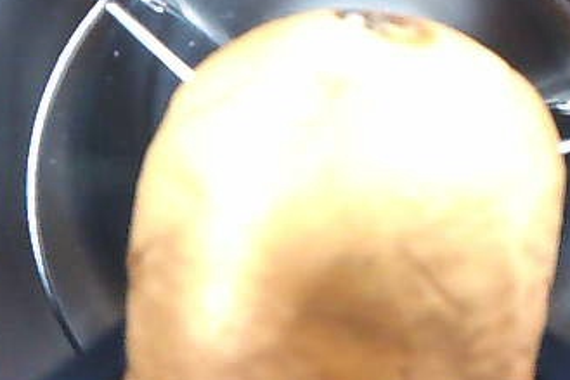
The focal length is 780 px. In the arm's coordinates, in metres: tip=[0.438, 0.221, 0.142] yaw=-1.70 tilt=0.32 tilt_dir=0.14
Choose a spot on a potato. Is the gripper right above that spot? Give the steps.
Potato: pixel (342, 283)
Going straight down, the gripper lands at: (326, 312)
Error right in the image ~ 0.005 m
Error up in the image ~ 0.018 m
Image right, in the arm's axes = (cos(yaw), sin(yaw)) = (cos(-1.70), sin(-1.70)) = (-0.129, -0.992)
Image up, in the arm's axes = (-sin(yaw), cos(yaw)) = (0.992, -0.129)
Move = error right * image right + error up * image up = 0.005 * (-0.129, -0.992) + 0.018 * (0.992, -0.129) = (0.017, -0.007) m
Goal = tip + move = (0.438, 0.221) + (0.017, -0.007) = (0.455, 0.214) m
Length of the move = sqrt(0.017**2 + (-0.007)**2) = 0.018 m
Lined up (within 0.02 m)? 0.018 < 0.02, so yes
